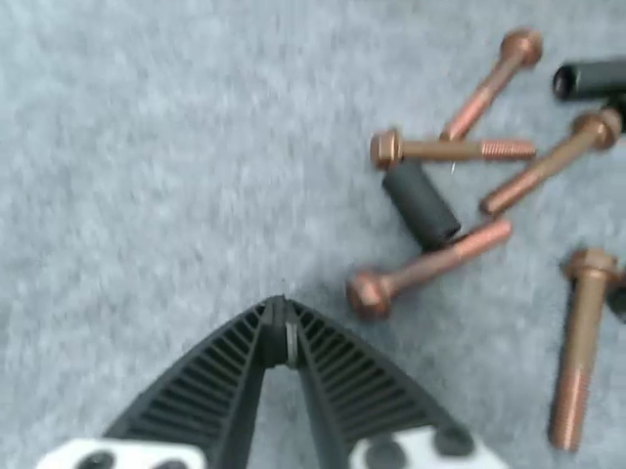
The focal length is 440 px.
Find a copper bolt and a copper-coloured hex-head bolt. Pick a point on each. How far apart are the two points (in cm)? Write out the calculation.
Copper bolt: pixel (592, 268), depth ≈ 17.0 cm
Copper-coloured hex-head bolt: pixel (522, 44), depth ≈ 21.6 cm
Gap in the image plane ≈ 10.6 cm
Depth gap = 21.6 − 17.0 = 4.6 cm
Distance = √(gap in the image plane² + depth gap²) = √(10.6² + 4.6²) = 11.6 cm
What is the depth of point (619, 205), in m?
0.20
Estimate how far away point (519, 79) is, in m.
0.23
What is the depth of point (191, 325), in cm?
17.0
